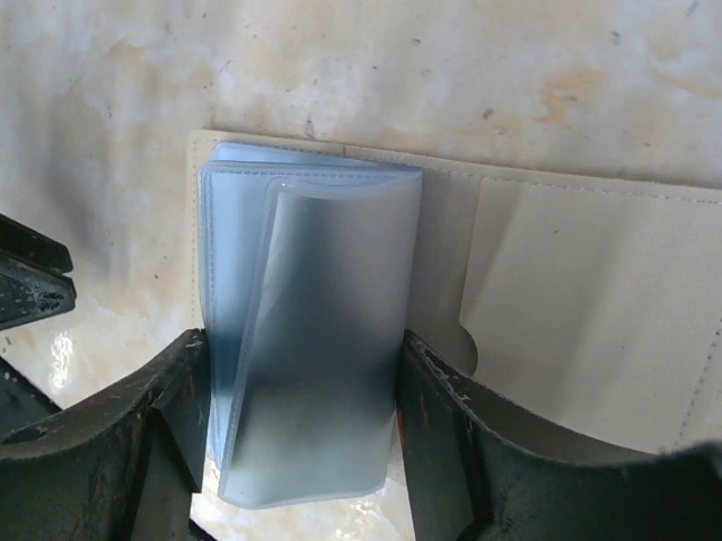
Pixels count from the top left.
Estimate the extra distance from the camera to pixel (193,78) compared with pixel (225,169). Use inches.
1.9 inches.
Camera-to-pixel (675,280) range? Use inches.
4.8 inches.
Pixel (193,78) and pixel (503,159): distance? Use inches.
4.3 inches.
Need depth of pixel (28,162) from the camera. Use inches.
8.4 inches.
